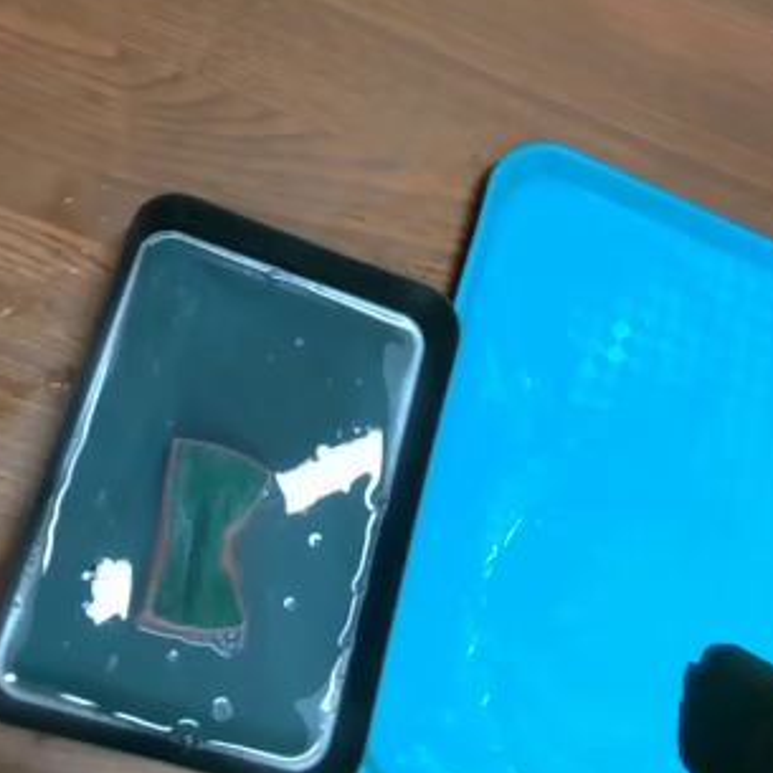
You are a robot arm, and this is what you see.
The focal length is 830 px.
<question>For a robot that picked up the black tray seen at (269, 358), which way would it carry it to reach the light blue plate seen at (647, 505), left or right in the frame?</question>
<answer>right</answer>
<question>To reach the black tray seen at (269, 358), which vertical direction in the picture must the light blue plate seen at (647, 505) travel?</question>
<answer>up</answer>
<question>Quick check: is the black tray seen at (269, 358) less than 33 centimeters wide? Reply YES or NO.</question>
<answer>YES</answer>
